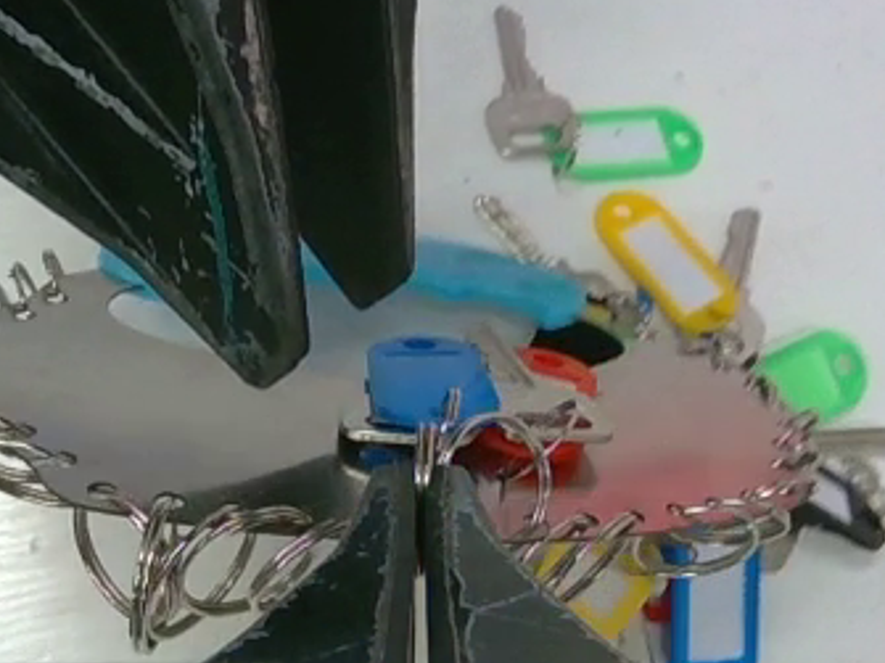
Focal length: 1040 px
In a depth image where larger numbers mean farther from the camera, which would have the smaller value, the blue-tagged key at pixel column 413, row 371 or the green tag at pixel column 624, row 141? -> the blue-tagged key
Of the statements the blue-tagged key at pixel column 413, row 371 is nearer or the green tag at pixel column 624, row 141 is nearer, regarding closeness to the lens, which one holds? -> the blue-tagged key is nearer
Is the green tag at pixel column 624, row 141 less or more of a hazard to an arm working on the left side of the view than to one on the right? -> less
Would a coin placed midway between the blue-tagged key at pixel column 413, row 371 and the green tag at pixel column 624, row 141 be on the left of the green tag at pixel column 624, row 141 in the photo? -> yes
